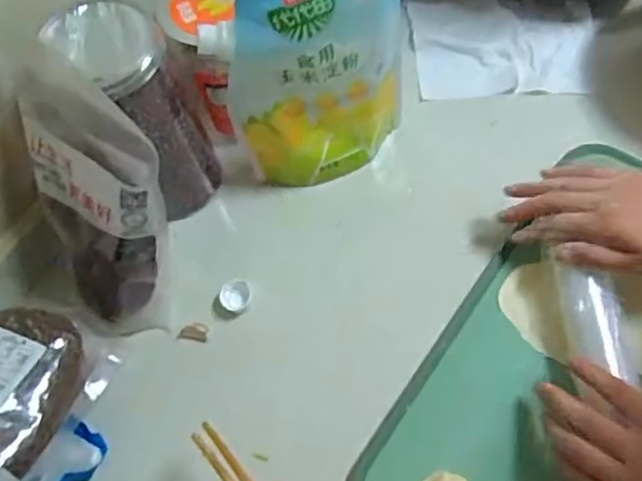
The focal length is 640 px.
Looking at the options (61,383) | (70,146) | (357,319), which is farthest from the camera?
(357,319)

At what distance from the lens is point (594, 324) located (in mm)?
448

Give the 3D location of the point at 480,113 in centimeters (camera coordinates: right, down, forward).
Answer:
(15.0, -11.9, 58.9)

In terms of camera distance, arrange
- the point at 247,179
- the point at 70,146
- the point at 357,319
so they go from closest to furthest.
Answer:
the point at 70,146, the point at 357,319, the point at 247,179

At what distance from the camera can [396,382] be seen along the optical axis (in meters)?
0.512

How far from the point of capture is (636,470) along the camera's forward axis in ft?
1.224

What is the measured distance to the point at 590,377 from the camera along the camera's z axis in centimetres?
42.2

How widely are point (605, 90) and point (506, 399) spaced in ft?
1.017

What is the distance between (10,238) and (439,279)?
348 millimetres

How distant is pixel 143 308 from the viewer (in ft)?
1.720

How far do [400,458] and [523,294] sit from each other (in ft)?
0.498

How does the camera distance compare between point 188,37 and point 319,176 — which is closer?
point 188,37

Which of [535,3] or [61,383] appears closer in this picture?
[61,383]

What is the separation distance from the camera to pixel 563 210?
1.512 feet

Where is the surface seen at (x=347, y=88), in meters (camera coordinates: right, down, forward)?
(0.022, -0.119, 0.493)

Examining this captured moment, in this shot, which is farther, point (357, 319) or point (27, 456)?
point (357, 319)

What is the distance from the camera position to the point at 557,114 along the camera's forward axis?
58.0 centimetres

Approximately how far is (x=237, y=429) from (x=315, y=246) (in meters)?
0.158

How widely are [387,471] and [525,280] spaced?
0.174 metres

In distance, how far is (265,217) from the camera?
559mm

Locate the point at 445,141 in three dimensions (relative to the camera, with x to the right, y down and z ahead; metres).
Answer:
(0.116, -0.092, 0.585)

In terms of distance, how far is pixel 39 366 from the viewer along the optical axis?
18.21 inches

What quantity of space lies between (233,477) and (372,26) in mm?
322
